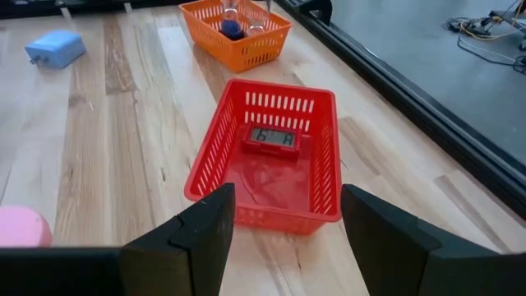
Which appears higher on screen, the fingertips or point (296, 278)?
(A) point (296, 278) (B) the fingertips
B
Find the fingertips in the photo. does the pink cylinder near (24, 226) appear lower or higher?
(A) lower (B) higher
A
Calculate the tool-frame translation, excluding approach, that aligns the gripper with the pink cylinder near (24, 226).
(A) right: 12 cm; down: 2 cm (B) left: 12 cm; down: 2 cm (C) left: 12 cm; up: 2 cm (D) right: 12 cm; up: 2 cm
B
